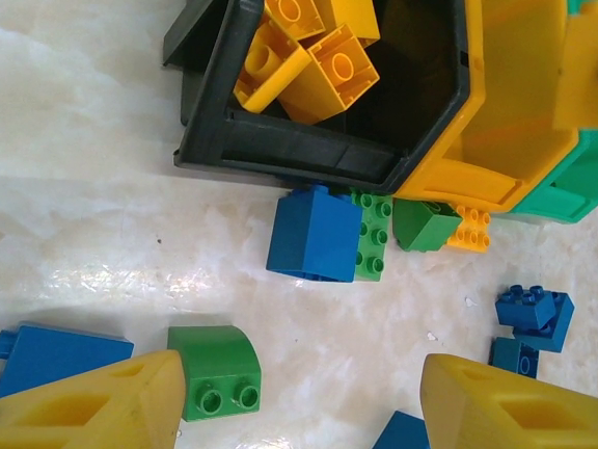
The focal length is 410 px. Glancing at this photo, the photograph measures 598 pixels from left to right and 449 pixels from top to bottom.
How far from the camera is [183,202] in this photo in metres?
0.187

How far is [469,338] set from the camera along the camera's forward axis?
12.05 inches

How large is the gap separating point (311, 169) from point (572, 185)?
0.291 m

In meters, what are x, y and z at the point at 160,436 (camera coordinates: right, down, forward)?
(-0.027, 0.042, 0.080)

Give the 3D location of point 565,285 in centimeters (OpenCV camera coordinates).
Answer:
(27.0, 6.2, 41.0)

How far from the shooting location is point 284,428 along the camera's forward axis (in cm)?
20.7

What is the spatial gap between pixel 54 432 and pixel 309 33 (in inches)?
7.72

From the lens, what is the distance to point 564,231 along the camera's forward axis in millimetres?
419

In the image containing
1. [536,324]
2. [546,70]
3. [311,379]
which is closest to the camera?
[311,379]

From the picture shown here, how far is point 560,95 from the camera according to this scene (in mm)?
148

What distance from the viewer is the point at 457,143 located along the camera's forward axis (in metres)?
0.312

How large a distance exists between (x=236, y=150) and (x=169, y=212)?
0.044 metres

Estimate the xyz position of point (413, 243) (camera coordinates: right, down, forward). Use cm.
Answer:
(7.2, 1.2, 25.5)

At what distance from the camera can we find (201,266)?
0.189 meters

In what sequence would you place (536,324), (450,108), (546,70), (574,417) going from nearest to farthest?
1. (574,417)
2. (450,108)
3. (546,70)
4. (536,324)

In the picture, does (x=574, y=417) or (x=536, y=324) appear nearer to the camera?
(x=574, y=417)

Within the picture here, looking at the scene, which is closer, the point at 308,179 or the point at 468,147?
the point at 308,179

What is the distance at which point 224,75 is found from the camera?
136 millimetres

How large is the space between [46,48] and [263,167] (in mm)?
97

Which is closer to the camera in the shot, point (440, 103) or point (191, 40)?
point (191, 40)

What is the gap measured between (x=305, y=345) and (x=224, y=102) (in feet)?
0.443

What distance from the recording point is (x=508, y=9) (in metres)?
0.290
